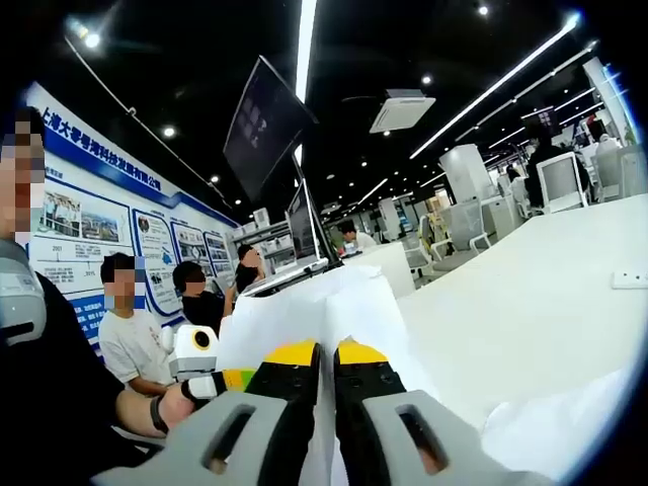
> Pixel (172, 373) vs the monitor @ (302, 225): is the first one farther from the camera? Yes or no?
no
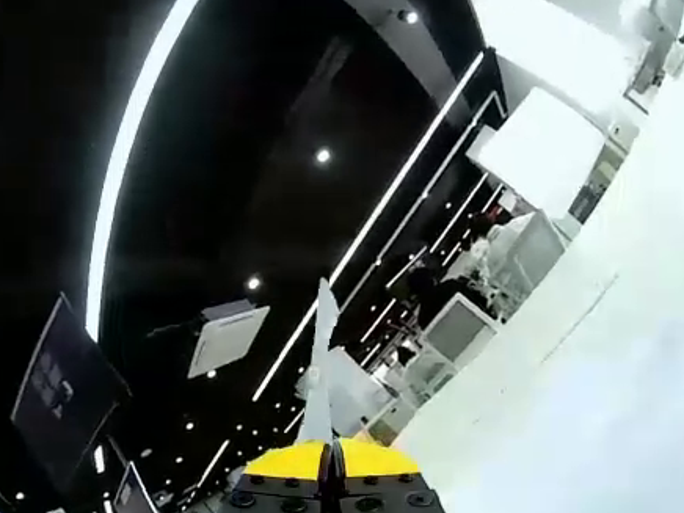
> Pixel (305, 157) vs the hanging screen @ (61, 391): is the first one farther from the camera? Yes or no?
yes
